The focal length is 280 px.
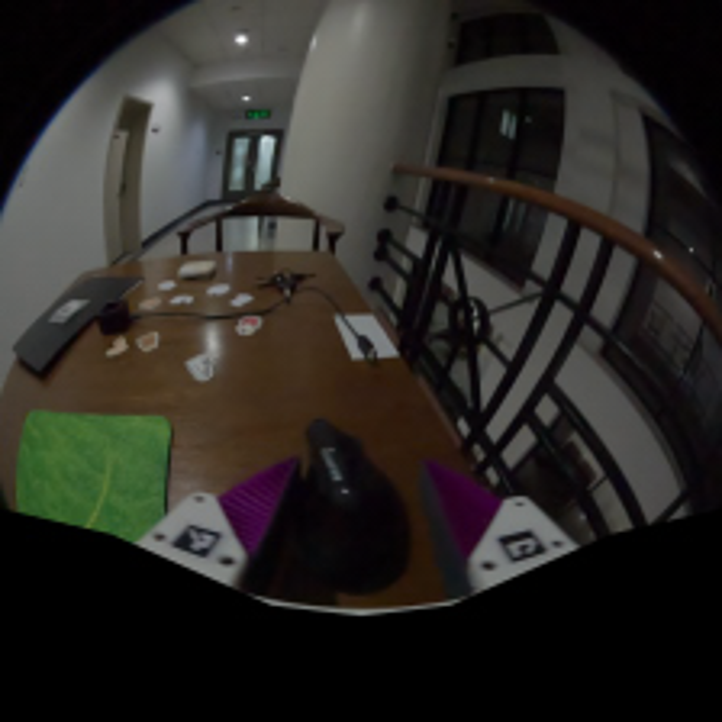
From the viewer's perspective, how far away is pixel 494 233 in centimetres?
404.8

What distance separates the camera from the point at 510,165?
126.89 inches

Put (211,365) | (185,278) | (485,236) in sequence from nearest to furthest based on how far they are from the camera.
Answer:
1. (211,365)
2. (185,278)
3. (485,236)

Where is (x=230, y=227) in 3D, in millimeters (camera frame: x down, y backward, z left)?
(-2004, -3586, 1977)

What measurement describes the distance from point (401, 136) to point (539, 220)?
3.391 meters

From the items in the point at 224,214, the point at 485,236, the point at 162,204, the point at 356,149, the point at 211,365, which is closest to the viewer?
the point at 211,365

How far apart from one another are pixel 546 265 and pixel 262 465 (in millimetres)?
3997

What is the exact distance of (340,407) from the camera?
261 millimetres

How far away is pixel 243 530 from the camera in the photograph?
3.41 inches

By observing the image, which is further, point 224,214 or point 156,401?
point 224,214

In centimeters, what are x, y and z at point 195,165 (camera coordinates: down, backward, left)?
(-382.1, -375.0, 328.0)

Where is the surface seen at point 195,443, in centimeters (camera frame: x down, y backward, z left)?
(6.8, -19.5, 13.7)

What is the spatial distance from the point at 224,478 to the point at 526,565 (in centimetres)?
19.7

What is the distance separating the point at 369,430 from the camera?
246 mm

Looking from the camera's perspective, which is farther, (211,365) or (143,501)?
(211,365)

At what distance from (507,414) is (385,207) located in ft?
6.935

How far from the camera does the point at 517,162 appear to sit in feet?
10.143

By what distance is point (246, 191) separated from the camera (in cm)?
537.7

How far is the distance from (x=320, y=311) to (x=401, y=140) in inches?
51.56

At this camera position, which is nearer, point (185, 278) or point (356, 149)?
point (185, 278)

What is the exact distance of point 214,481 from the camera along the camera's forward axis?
17.4 cm

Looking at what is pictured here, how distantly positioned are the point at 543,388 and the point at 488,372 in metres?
1.998

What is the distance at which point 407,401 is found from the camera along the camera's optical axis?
285 millimetres
